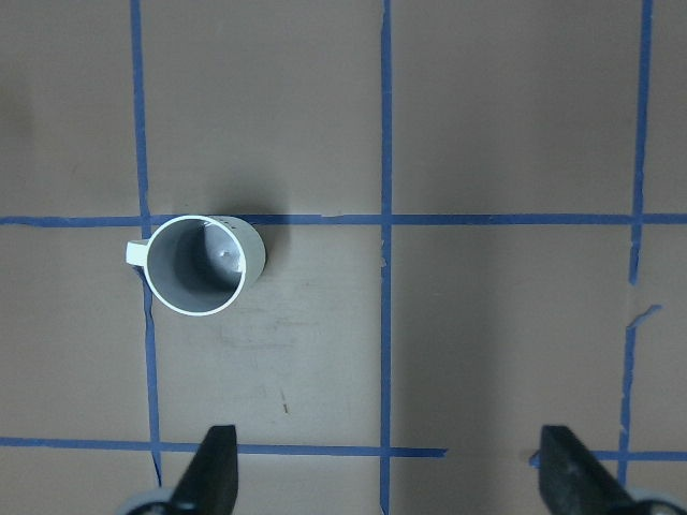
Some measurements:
Counting only the direction the gripper points, the cup is ahead of the jaw tips by 343 millimeters.
Lining the jaws up with the cup requires a translation of 161 millimeters left and 21 millimeters up.
